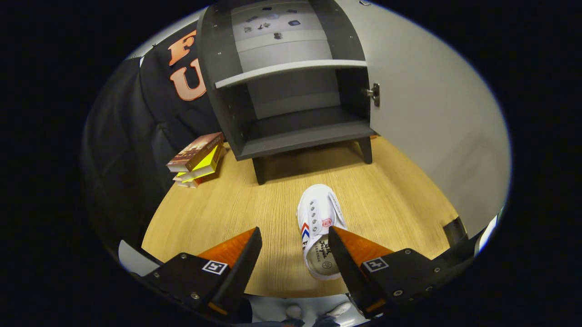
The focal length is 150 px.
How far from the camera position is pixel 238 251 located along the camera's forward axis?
0.095 meters

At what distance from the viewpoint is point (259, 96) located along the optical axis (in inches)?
21.64

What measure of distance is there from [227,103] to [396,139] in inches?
15.29

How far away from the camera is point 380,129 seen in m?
0.302

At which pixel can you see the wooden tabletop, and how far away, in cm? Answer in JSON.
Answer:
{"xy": [391, 200], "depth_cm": 30.3}

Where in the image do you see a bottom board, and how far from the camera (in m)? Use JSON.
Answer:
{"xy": [304, 138], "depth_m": 0.375}

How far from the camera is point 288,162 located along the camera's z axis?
50.7cm

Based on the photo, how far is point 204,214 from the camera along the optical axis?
36.7 centimetres

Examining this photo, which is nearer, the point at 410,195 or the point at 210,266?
the point at 210,266

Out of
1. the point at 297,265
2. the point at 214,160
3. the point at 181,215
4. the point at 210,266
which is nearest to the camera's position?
the point at 210,266

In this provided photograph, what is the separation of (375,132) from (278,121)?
350mm

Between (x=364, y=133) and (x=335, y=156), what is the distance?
157mm

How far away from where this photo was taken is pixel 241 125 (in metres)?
0.396

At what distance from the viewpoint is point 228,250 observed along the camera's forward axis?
3.75 inches

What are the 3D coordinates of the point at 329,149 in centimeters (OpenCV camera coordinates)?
(12.8, -8.3, 53.2)

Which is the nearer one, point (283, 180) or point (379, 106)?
point (379, 106)

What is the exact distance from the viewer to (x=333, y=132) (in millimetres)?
376

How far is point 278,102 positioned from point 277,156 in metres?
0.275

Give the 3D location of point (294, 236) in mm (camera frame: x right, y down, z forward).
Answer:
(0, 161, 283)
